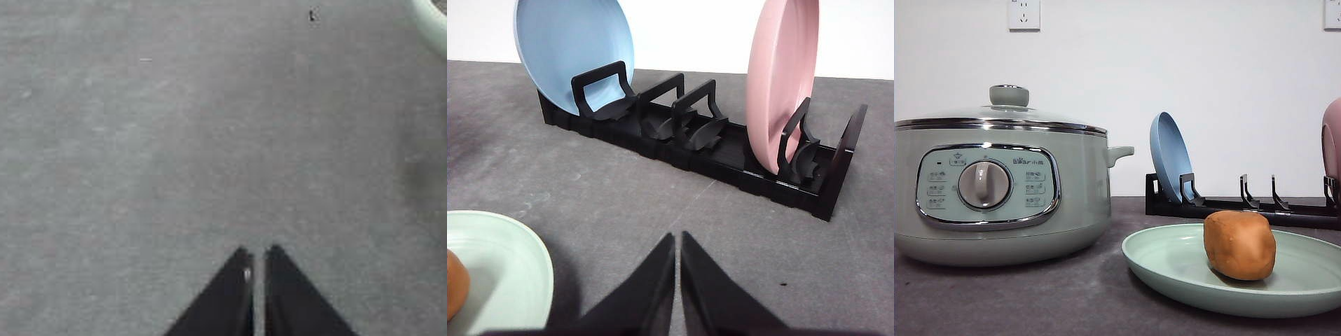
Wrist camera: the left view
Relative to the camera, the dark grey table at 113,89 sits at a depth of 41.7 cm.
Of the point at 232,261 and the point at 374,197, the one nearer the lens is the point at 232,261.
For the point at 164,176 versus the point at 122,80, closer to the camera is the point at 164,176.
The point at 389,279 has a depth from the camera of 27.7 cm.
